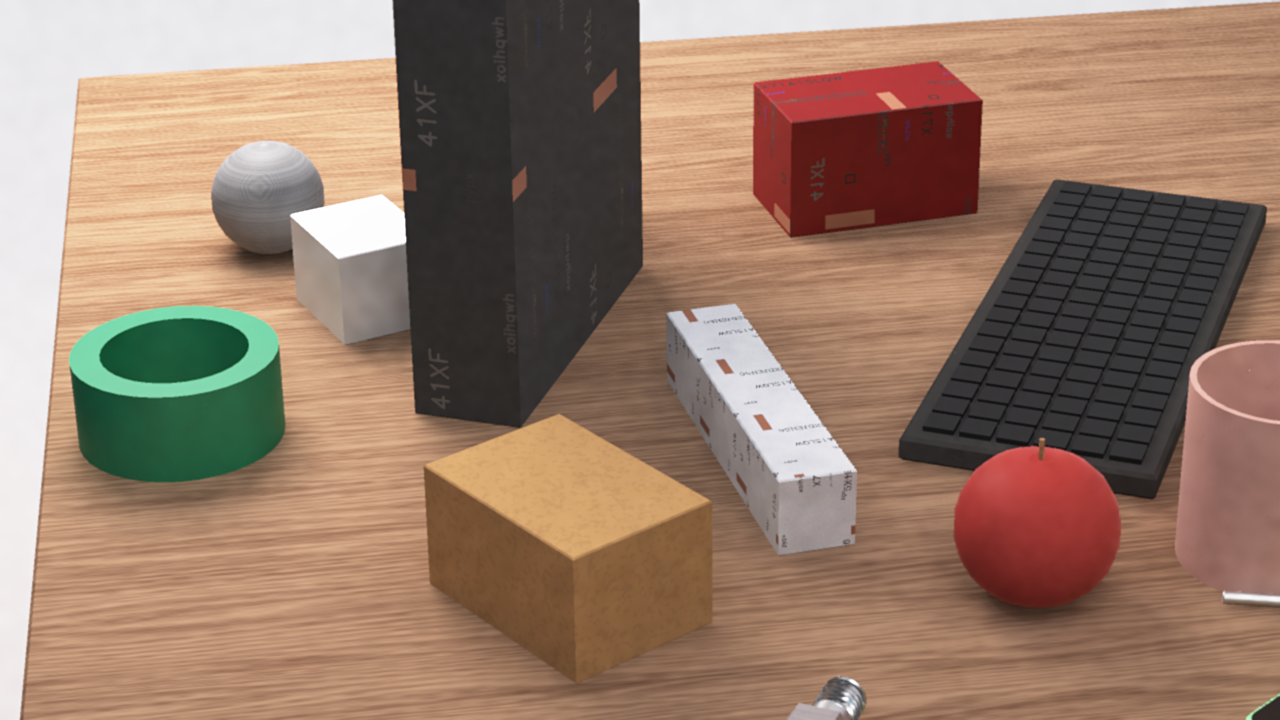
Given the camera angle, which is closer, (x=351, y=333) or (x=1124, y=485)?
(x=1124, y=485)

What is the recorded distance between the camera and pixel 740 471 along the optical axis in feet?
4.366

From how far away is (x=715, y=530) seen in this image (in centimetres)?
130.8

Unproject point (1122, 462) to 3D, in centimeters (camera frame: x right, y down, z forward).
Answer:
(23.8, 5.1, 133.5)

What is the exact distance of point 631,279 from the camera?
1565 mm

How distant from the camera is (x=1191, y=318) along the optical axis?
1477 mm

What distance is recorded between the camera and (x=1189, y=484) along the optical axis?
125.4 centimetres

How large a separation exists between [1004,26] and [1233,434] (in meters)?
0.786

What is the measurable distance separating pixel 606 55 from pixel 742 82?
0.402 meters

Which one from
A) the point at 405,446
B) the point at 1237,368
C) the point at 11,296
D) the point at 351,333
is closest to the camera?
the point at 1237,368

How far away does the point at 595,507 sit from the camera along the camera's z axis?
1.200 metres

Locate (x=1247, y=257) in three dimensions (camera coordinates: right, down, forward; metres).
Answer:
(0.350, -0.059, 1.561)

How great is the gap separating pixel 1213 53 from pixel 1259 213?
31.7 centimetres

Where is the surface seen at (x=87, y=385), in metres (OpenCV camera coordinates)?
(-0.276, 0.013, 1.351)

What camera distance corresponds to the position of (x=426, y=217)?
1.367 m

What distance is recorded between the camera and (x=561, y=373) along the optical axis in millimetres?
1459

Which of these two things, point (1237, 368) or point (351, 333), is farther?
point (351, 333)

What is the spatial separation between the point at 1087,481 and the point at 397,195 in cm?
60.9

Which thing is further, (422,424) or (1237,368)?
(422,424)

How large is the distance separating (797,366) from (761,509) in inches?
7.05

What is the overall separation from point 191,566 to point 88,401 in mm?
123

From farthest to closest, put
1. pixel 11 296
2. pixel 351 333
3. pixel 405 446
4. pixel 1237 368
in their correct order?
pixel 11 296
pixel 351 333
pixel 405 446
pixel 1237 368

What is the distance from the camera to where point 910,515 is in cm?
131.9
